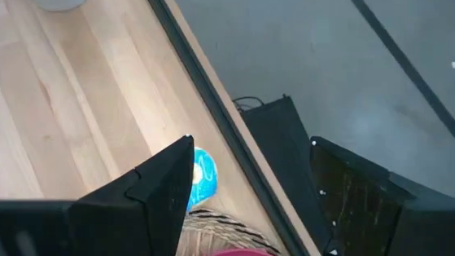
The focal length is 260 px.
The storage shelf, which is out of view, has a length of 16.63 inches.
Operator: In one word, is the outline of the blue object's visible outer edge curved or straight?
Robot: Curved
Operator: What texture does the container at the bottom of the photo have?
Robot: The container has a woven, wicker-like texture.
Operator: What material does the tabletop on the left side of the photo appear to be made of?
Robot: The tabletop appears to be made of light-coloured wood.
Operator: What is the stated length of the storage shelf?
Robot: The stated length of the storage shelf is 16.63 inches.
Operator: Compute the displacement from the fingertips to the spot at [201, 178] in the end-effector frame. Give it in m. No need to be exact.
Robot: 0.04 m left; 0.14 m down; 0.19 m forward.
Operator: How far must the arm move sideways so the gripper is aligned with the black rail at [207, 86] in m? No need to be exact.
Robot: 0.04 m left.
